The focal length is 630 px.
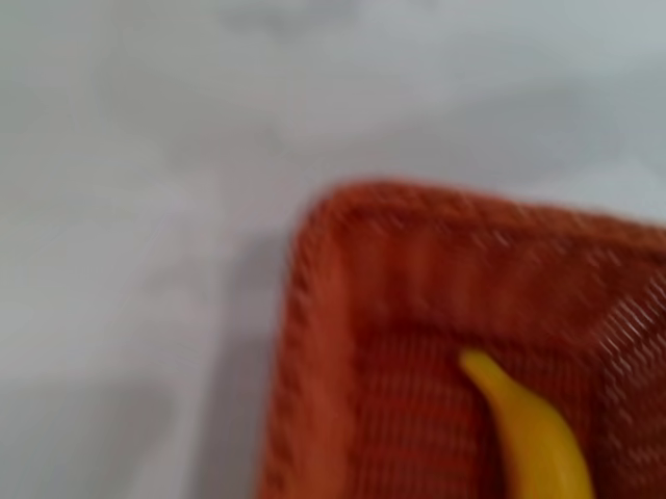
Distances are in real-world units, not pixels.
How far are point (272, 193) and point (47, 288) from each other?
12.8 cm

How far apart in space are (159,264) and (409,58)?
192 mm

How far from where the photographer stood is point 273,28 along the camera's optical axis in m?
0.392

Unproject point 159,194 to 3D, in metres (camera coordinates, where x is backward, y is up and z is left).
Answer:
(-0.354, 0.032, 0.093)

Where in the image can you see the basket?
(313,344)

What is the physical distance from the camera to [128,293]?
33.3 centimetres

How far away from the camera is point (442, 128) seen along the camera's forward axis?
36.7cm

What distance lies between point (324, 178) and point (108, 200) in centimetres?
12.0

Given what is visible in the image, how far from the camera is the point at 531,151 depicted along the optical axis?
365 mm

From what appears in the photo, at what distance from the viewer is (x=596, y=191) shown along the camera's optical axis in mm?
358

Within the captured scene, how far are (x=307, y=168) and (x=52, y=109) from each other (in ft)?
0.500

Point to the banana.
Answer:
(536, 430)

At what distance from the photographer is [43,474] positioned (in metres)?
0.299

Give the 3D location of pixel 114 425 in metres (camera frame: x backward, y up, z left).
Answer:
(-0.309, -0.084, 0.102)

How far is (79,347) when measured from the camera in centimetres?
32.2

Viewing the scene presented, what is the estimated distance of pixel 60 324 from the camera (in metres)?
0.325
